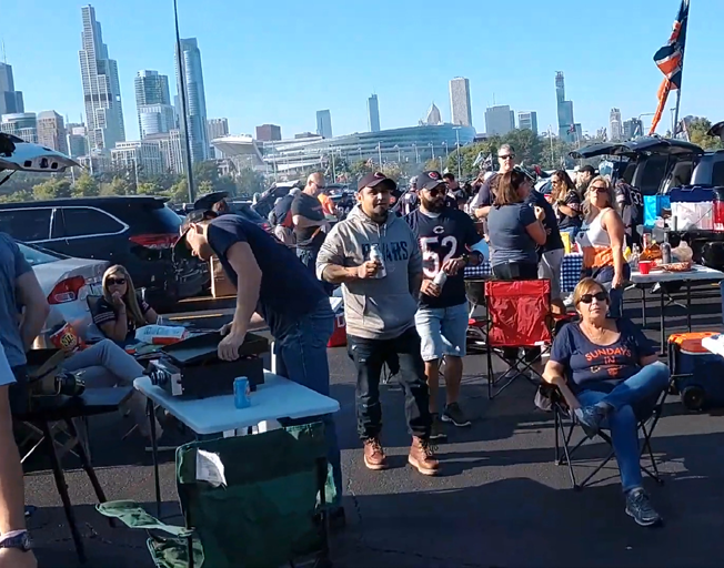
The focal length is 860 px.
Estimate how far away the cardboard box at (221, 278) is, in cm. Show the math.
Opposite edges: (216, 256), (220, 298)
Actual size ≈ 29.7 cm
Size in pixels = sqrt((220 - 216)^2 + (298 - 256)^2) = 42 px
Depth = focal length * actual size / size in pixels = 860 * 29.7 / 42 = 608.1 cm
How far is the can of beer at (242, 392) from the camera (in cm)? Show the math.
Opposite edges: (241, 376), (242, 408)
Actual size ≈ 13.6 cm
Size in pixels = sqrt((242 - 241)^2 + (408 - 376)^2) = 32 px
Depth = focal length * actual size / size in pixels = 860 * 13.6 / 32 = 365.5 cm
